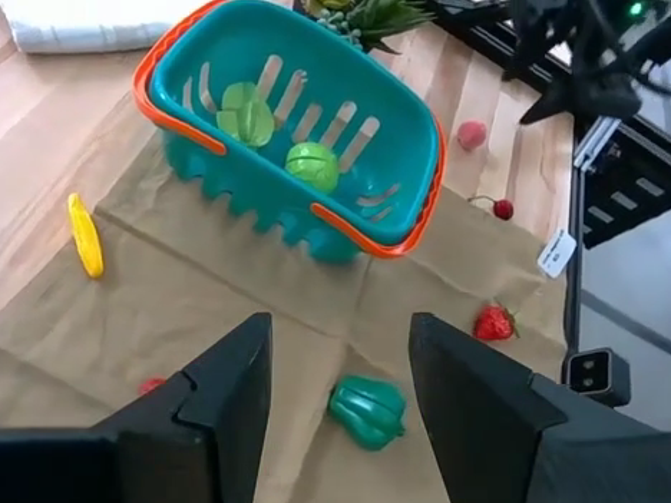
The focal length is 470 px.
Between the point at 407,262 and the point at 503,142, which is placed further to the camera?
the point at 503,142

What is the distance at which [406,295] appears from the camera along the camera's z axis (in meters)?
0.43

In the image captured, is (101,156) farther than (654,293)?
No

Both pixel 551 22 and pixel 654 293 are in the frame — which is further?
pixel 654 293

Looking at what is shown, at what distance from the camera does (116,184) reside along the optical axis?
35.8 centimetres

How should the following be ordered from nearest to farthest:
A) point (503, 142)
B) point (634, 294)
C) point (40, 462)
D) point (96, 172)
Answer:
point (40, 462)
point (96, 172)
point (503, 142)
point (634, 294)

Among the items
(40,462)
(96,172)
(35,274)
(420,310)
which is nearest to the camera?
(40,462)

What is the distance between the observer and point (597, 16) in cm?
40.2

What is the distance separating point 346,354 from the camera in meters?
0.38

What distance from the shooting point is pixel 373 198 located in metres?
0.45

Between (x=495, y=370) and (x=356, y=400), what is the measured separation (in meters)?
0.28

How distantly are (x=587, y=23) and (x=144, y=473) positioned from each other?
1.626 ft

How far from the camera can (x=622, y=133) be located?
73.0 cm

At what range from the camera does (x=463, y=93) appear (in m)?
0.62

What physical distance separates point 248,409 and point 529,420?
4.3 centimetres

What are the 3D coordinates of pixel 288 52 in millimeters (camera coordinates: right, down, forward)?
(-41, -175, 407)

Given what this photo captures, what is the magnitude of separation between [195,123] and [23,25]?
19.7 centimetres

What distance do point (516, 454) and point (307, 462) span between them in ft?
0.96

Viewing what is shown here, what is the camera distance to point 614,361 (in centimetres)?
43.7

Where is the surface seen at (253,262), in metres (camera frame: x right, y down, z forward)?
(-0.068, 0.010, 0.380)

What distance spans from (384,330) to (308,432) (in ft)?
0.37

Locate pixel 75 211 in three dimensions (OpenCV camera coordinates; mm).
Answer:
(-190, -29, 326)

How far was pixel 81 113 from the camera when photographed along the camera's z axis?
0.37 metres
